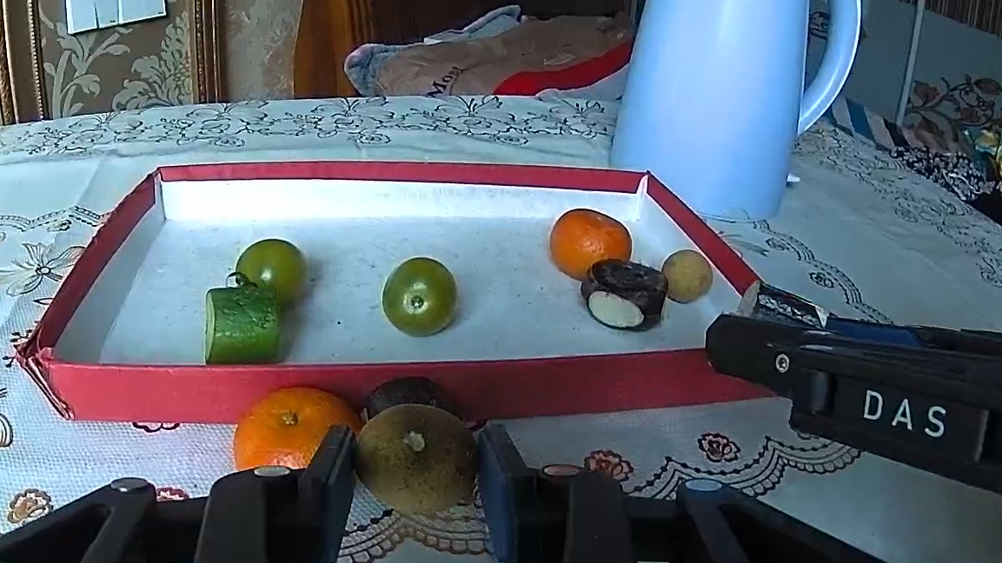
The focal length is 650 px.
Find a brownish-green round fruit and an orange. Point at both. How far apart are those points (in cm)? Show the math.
Brownish-green round fruit: at (414, 453), depth ≈ 14.1 cm
Orange: at (584, 237), depth ≈ 32.9 cm
Gap in the image plane ≈ 10.7 cm
Depth gap = 32.9 − 14.1 = 18.8 cm
Straight-line distance = √(gap in the image plane² + depth gap²) = √(10.7² + 18.8²) = 21.6 cm
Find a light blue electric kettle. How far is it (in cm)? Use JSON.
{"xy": [714, 108], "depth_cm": 41.9}
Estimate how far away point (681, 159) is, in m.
0.443
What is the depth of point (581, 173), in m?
0.404
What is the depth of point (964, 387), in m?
0.087
